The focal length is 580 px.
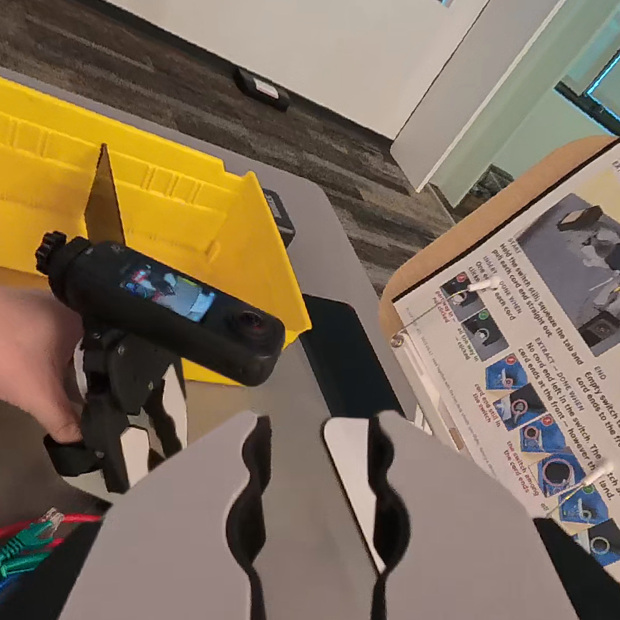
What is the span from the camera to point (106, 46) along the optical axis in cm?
270.9

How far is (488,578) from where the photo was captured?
0.075 metres

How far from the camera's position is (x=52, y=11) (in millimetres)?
2656

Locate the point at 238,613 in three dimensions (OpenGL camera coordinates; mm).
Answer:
(-10, -41, -70)

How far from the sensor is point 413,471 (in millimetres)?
101

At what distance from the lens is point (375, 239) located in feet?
9.382

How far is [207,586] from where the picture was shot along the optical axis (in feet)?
0.246

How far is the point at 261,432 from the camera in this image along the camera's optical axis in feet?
0.383

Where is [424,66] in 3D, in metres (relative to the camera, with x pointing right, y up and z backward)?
(0.655, 1.255, -3.641)

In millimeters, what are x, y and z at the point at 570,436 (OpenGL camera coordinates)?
(187, -95, -395)

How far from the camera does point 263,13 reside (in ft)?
10.347

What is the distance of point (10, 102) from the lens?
1.722ft

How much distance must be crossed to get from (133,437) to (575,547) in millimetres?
300
